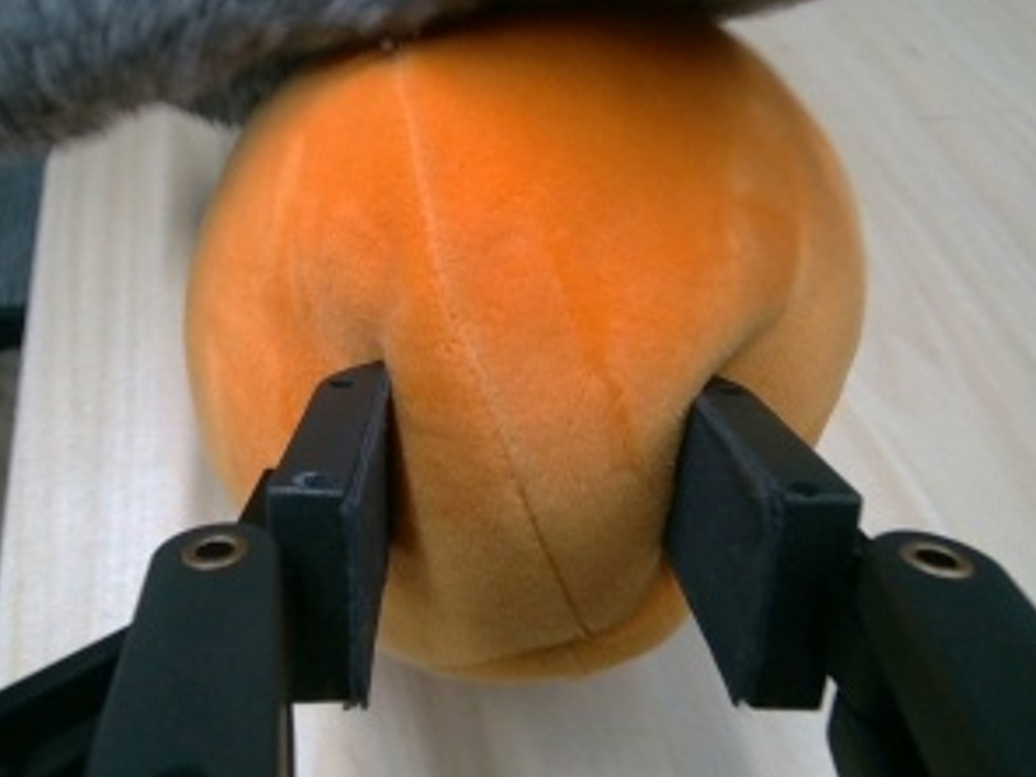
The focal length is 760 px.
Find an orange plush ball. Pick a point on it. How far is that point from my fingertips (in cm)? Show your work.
Where the fingertips would meet: pixel (511, 411), depth ≈ 11.2 cm
Orange plush ball: pixel (533, 299), depth ≈ 8.3 cm
Forward = object depth - fingertip depth = 8.3 - 11.2 = -2.9 cm
Right of the fingertips ≈ 0.0 cm
Down from the fingertips ≈ -1.4 cm
Distance = sqrt(forward^2 + right^2 + down^2) = sqrt((-2.9)^2 + 0.0^2 + (-1.4)^2) = 3.2 cm
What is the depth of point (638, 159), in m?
0.09
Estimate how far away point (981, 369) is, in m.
0.23
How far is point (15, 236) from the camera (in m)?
1.07
